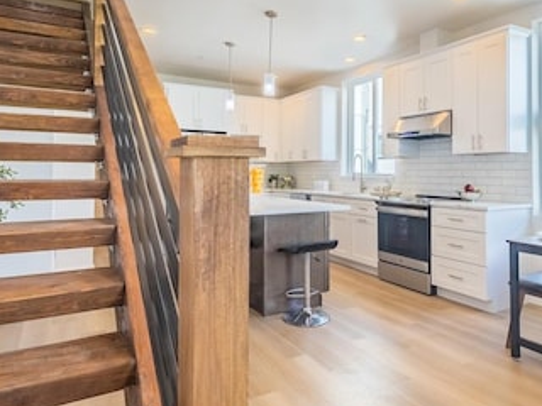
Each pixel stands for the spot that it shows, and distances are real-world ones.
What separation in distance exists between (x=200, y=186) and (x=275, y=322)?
8.86 feet

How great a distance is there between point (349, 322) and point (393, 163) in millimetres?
2780

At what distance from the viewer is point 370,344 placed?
2.99m

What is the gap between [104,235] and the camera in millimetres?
1976

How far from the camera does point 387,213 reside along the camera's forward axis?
454 cm

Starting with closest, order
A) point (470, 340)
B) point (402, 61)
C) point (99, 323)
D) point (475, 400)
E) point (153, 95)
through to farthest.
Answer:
point (153, 95) → point (475, 400) → point (470, 340) → point (99, 323) → point (402, 61)

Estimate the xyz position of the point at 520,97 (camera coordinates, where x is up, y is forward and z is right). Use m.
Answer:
(0.98, 3.67, 2.31)

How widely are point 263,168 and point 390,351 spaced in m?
5.04

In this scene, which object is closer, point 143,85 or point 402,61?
point 143,85

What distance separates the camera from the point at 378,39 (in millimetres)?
4883

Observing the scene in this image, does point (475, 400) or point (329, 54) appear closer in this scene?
point (475, 400)

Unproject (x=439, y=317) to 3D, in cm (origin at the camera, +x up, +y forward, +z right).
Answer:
(-93, 349, 140)

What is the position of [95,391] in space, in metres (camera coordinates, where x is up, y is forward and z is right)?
(-0.60, 1.51, -0.55)

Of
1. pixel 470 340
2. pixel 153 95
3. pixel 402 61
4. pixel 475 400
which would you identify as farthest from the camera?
pixel 402 61

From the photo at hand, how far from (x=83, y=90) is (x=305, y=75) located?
4211mm

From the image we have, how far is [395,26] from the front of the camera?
4.41 m

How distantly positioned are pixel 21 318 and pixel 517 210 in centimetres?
378

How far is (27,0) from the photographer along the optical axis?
174 inches

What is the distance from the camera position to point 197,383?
1005 millimetres

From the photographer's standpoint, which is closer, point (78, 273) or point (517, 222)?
point (78, 273)

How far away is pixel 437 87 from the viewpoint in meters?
4.29

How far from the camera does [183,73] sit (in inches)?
273

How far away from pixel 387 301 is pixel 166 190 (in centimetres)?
317
